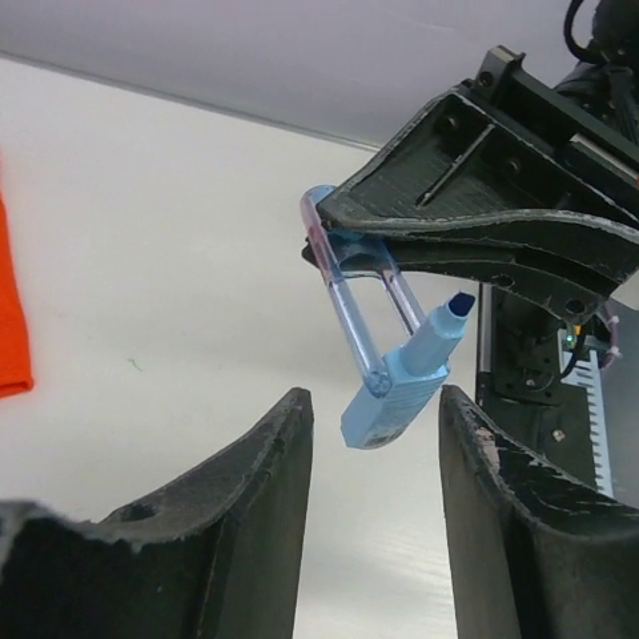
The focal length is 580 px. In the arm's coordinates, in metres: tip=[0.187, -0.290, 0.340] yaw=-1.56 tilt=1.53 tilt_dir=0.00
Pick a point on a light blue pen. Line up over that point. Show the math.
Light blue pen: at (402, 376)
Spot straight below the gripper: (304, 620)
Offset right in the image ≈ 0.009 m
Offset up in the image ≈ 0.011 m
Image right, in the arm's axes = (cos(yaw), sin(yaw)) = (cos(-1.56), sin(-1.56)) = (0.011, -1.000)
Image up, in the arm's axes = (-sin(yaw), cos(yaw)) = (1.000, 0.011)
Move = offset right × image right + offset up × image up = 0.009 × (0.011, -1.000) + 0.011 × (1.000, 0.011) = (0.011, -0.009) m
Goal = tip + move = (0.187, -0.290) + (0.011, -0.009) = (0.198, -0.299) m
Distance to move = √(0.011² + (-0.009)²) = 0.014 m
Lined up already (within 0.02 m)? 0.014 < 0.02, so yes
